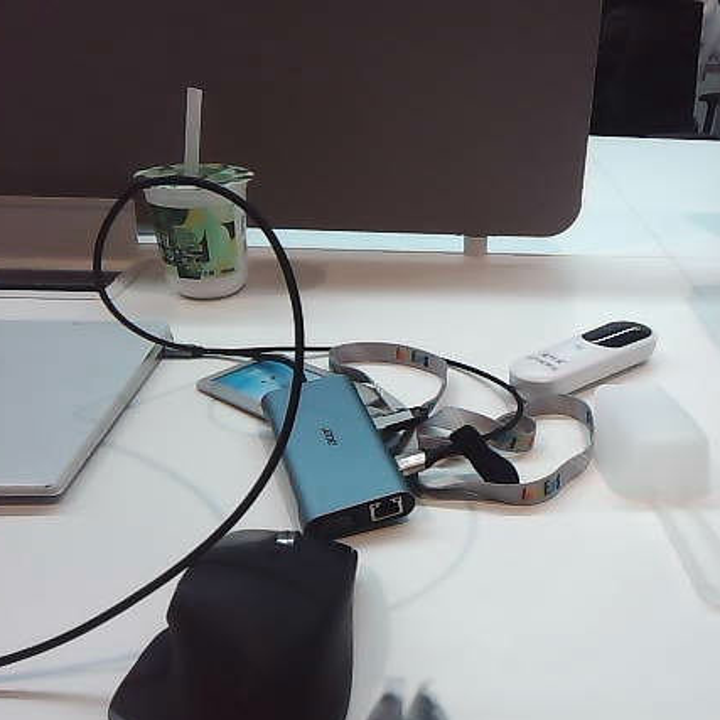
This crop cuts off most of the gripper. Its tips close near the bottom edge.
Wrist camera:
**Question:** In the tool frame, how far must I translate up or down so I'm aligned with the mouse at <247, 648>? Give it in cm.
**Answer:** down by 12.3

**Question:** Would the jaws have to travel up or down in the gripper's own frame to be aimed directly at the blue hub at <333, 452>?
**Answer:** down

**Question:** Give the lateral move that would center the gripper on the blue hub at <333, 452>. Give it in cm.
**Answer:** left by 7.0

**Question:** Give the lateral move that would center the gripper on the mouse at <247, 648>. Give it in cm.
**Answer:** left by 6.9

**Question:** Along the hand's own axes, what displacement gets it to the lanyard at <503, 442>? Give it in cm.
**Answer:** right by 2.0, then down by 16.5, then forward by 29.7

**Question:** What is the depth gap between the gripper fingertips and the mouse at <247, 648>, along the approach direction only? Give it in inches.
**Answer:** 4.4

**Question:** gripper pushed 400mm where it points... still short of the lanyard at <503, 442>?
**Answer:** no

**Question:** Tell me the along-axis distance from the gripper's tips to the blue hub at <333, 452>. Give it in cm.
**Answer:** 26.4

